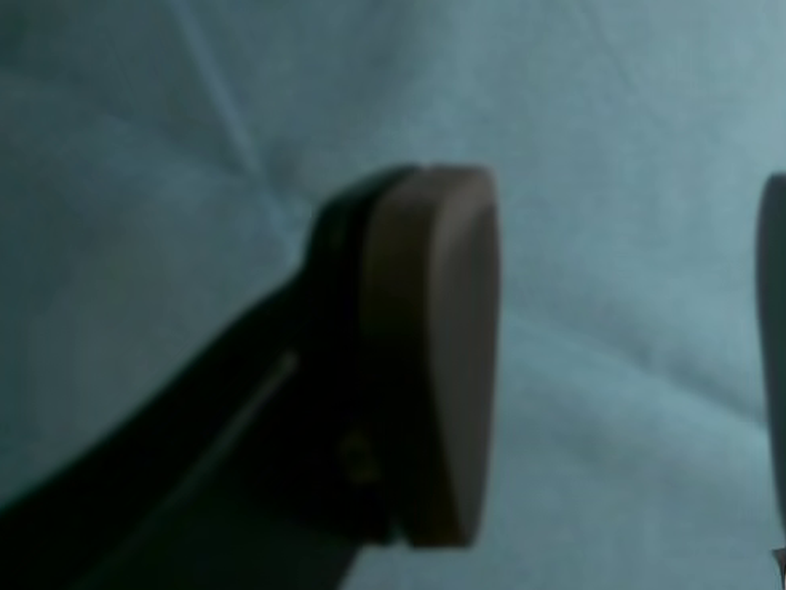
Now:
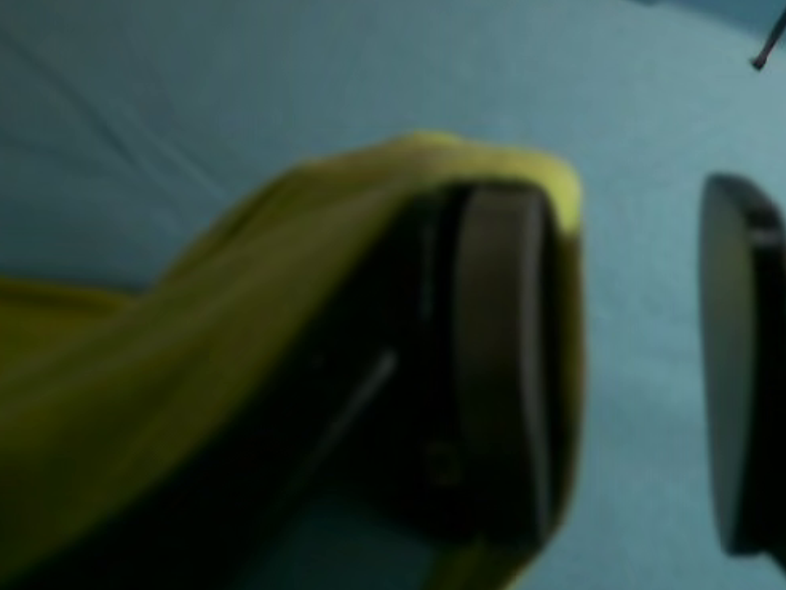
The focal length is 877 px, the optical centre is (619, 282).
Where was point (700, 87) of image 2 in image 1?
out of view
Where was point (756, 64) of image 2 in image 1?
out of view
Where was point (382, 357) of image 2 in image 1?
on the gripper
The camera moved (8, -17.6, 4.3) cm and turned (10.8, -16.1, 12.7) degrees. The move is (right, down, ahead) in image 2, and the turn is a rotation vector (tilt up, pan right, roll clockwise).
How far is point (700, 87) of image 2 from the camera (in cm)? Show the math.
Same point in image 1: out of view, so can't triangulate
Depth by eye: about 37.4 cm
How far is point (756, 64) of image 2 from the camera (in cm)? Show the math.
Same point in image 1: out of view, so can't triangulate
Depth by eye: about 38.9 cm
